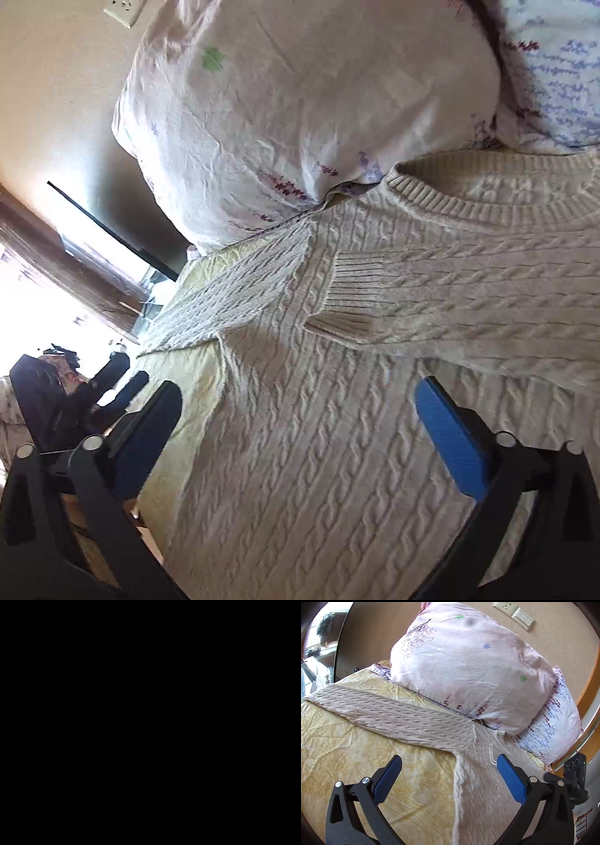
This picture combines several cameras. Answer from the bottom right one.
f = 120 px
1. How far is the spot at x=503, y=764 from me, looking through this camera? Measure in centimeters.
approximately 9.3 centimeters
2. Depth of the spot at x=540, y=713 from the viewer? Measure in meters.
approximately 0.380 meters
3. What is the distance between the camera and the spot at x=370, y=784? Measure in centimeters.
approximately 5.7 centimeters
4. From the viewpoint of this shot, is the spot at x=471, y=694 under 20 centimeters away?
no
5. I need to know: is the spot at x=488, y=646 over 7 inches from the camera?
yes
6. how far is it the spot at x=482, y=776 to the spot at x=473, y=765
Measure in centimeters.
approximately 3.1 centimeters
